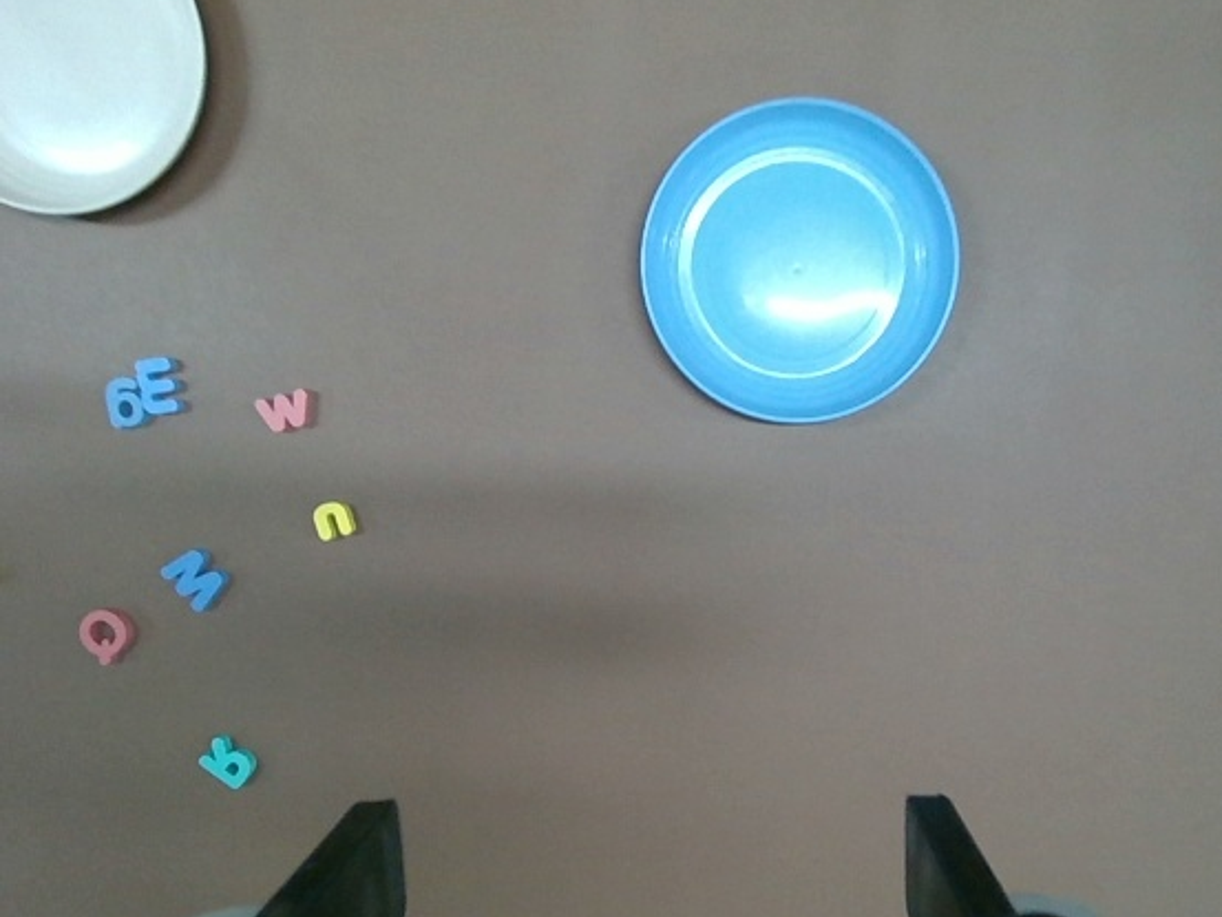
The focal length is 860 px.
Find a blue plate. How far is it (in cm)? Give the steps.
Pixel: (798, 230)
Edge pixels: (799, 98), (799, 420)
Size in pixels = 420 - 98 = 322 px
True size ≈ 19.7 cm
Distance = focal length * true size / size in pixels = 860 * 19.7 / 322 = 52.6 cm
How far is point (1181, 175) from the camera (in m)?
0.541
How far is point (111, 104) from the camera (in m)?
0.546
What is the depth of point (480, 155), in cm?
55.1
